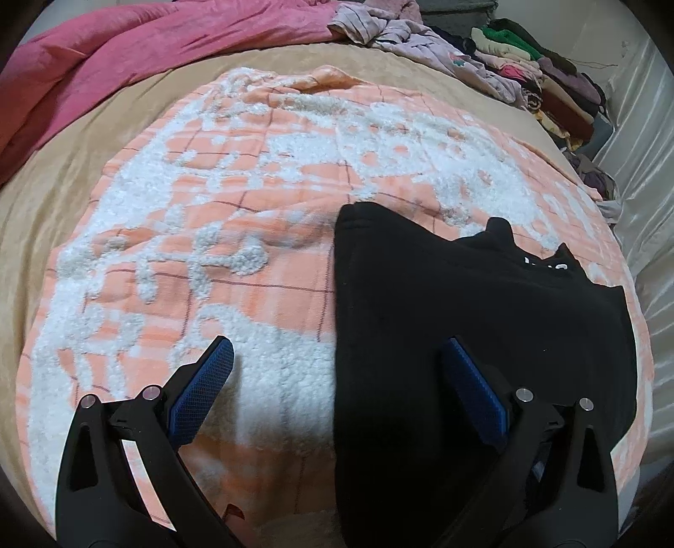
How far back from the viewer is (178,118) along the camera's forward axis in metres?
0.222

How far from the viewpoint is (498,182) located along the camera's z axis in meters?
0.267

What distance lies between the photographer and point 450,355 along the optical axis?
0.343ft

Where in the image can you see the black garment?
[466, 335]

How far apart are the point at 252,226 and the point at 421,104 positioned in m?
0.349

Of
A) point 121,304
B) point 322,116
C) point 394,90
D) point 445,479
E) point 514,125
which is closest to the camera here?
point 445,479

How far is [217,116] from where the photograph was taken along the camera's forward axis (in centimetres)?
22.5

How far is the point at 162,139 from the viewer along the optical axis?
0.658 feet

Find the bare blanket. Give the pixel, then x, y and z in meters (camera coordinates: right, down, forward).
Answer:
(211, 211), at (-0.083, -0.038, 0.153)

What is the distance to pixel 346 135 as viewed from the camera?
0.781 ft

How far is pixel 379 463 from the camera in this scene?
0.091 metres

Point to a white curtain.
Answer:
(645,169)

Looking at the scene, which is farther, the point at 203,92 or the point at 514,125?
the point at 514,125

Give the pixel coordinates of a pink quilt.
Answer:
(127, 51)

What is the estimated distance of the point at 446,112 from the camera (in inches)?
13.85

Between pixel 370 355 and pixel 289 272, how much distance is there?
0.230ft

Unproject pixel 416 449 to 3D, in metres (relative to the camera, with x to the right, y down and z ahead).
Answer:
(0.036, 0.082, 0.094)

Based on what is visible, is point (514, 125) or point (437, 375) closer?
point (437, 375)

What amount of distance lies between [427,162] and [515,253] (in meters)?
0.126

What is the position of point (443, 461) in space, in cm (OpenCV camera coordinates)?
(5.1, 9.3, 9.2)

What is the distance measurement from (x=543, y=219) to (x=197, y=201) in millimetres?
387
